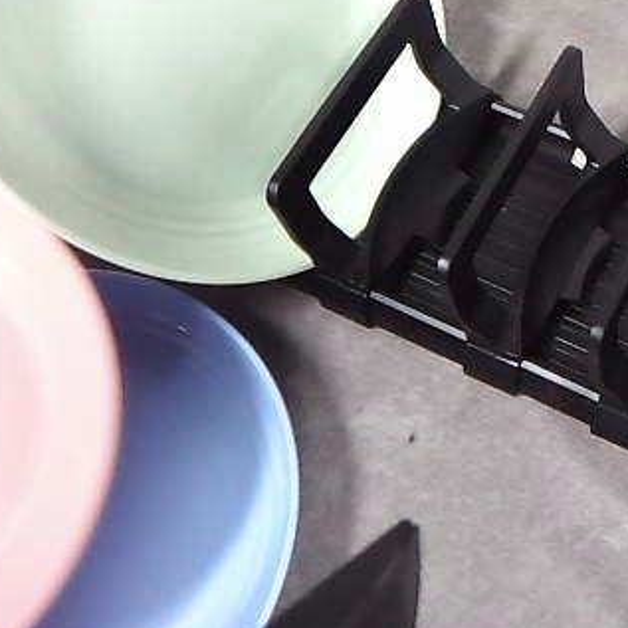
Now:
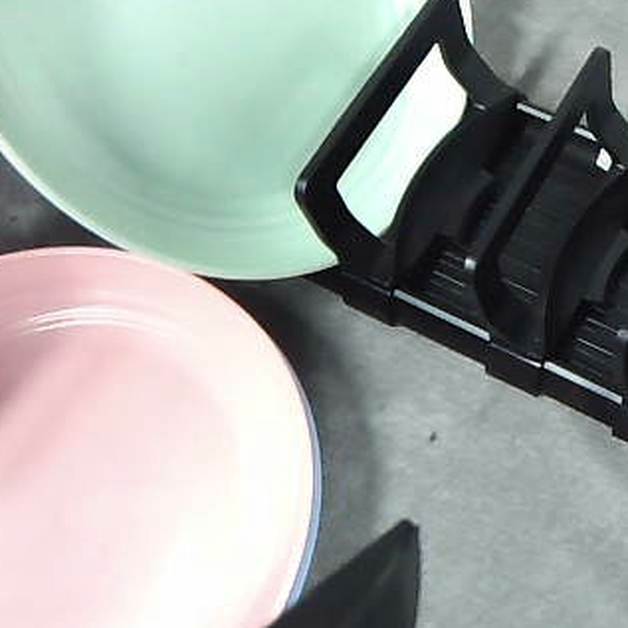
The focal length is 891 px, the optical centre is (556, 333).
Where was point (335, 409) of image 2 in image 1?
[313, 412]
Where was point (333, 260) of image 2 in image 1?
[308, 263]
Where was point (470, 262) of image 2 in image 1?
[443, 262]
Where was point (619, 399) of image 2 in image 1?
[595, 397]
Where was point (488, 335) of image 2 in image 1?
[464, 335]
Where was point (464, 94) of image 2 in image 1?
[438, 94]
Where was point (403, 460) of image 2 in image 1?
[382, 462]
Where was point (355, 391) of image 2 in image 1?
[333, 393]
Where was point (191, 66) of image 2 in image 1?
[161, 70]
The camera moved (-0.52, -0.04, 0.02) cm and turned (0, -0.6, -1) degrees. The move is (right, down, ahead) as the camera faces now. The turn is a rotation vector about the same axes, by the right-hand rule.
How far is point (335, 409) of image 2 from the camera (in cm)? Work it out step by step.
Match in image 1: (313, 412)
Lens distortion: small
Without the rotation = (313, 412) rotated by (0, 0.6, 1) degrees = (322, 408)
Parallax in x = 322 - 335 = -13 px
Pixels from centre = 322 - 556 = -234 px
Depth = (focal length × move right - pixels from centre × move ahead) / parallax = (891 × (-0.52) - (-234) × 0.02) / (-13) = (-463.32 - (-4.68)) / (-13) = -458.64 / (-13) = 35.3 cm
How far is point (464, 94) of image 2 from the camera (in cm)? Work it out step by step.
Match in image 1: (438, 94)
Lens distortion: small
Without the rotation = (438, 94) rotated by (0, 0.6, 1) degrees = (452, 92)
Parallax in x = 452 - 464 = -12 px
Pixels from centre = 452 - 556 = -104 px
Depth = (focal length × move right - pixels from centre × move ahead) / parallax = (891 × (-0.52) - (-104) × 0.02) / (-12) = (-463.32 - (-2.08)) / (-12) = -461.24 / (-12) = 38.4 cm
